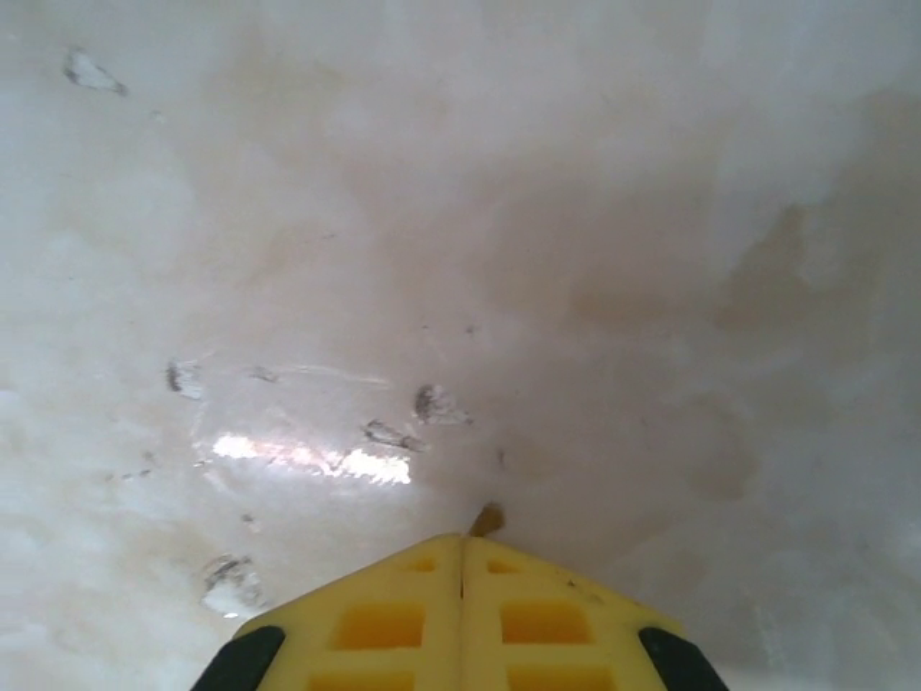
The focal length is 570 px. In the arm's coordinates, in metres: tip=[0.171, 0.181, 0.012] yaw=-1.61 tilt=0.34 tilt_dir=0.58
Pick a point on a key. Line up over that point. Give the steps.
Key: at (487, 518)
Spot straight below the gripper: (470, 548)
Gap right in the picture ≈ 0.003 m
Gap up in the picture ≈ 0.006 m
Picture right, in the arm's axes = (cos(yaw), sin(yaw)) = (cos(-1.61), sin(-1.61)) = (-0.039, -0.999)
Picture up, in the arm's axes = (-sin(yaw), cos(yaw)) = (0.999, -0.039)
Move = gap right · picture right + gap up · picture up = 0.003 · (-0.039, -0.999) + 0.006 · (0.999, -0.039) = (0.006, -0.003) m
Target = tip + move = (0.171, 0.181) + (0.006, -0.003) = (0.177, 0.178) m
Length of the move = √(0.006² + (-0.003)²) = 0.007 m
Lined up to begin with (within 0.02 m)? 0.007 < 0.02, so yes
